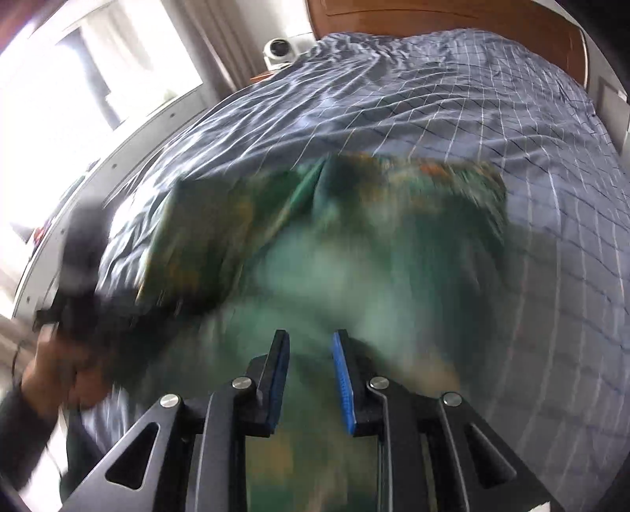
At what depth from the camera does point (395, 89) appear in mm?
497

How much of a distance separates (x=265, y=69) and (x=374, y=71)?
62.47 inches

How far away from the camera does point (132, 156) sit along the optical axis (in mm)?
1303

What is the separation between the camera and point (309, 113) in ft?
1.56

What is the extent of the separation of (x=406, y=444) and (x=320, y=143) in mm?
404

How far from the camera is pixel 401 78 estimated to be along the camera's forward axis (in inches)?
22.14

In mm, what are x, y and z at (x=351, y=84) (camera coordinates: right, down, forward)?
(122, -554, 547)

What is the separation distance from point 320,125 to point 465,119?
314 mm

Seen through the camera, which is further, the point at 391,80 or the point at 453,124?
the point at 391,80

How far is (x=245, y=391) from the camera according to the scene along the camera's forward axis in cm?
6.8

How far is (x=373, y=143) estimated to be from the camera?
34.2 cm

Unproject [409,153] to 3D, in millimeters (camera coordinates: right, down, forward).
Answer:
(152, -181, 316)

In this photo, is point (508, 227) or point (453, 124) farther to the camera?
point (453, 124)

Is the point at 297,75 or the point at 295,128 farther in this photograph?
the point at 297,75

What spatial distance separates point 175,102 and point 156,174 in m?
1.53

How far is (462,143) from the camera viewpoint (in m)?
0.31

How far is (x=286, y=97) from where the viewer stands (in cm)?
59.5
